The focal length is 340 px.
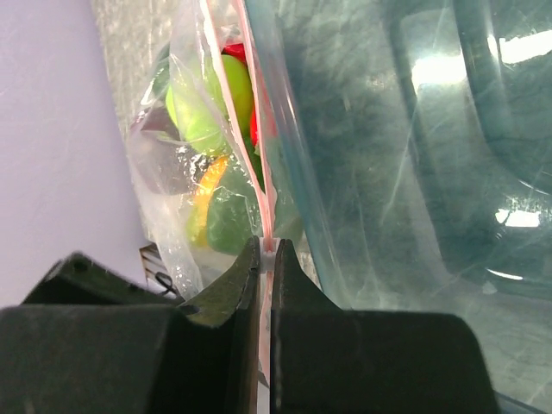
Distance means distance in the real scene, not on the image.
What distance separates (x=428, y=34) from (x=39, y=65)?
0.70m

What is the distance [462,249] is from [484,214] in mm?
28

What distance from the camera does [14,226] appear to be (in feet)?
2.01

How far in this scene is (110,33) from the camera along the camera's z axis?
0.59m

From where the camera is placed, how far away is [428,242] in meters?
0.23

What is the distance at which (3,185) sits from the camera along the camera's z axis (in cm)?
59.9

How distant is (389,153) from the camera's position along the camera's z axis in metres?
0.24

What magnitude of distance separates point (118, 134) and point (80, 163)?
96 mm

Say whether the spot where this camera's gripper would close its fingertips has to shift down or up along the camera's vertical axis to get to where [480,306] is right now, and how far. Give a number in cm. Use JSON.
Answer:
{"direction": "down", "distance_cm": 4.6}

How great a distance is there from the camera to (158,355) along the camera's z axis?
0.03 m

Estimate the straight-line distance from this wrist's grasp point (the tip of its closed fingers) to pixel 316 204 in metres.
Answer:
0.16

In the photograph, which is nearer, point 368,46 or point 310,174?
point 368,46

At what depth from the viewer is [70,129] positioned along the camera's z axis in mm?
656

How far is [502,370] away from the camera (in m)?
0.21

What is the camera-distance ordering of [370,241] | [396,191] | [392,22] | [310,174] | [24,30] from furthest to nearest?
[24,30] → [310,174] → [370,241] → [396,191] → [392,22]

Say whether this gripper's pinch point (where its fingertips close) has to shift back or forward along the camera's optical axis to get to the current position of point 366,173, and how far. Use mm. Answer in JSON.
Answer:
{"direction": "forward", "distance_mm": 106}

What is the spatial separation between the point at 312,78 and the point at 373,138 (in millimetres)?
74

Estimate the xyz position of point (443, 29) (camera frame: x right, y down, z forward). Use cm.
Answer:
(9.2, -10.0, 19.1)

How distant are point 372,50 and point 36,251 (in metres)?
0.70

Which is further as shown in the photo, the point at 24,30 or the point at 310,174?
the point at 24,30

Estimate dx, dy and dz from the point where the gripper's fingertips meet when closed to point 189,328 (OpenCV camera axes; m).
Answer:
(-0.006, -0.003, -0.107)

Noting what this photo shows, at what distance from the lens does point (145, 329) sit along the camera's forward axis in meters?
0.03

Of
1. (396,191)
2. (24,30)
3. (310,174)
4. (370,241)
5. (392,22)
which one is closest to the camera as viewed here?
(392,22)

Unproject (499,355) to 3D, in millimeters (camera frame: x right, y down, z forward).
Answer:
(137, 95, 211)

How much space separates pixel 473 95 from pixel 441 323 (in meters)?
0.19

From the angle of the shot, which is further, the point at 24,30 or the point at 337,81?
the point at 24,30

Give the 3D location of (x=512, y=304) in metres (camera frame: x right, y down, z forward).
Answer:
(0.136, 0.059, 0.198)
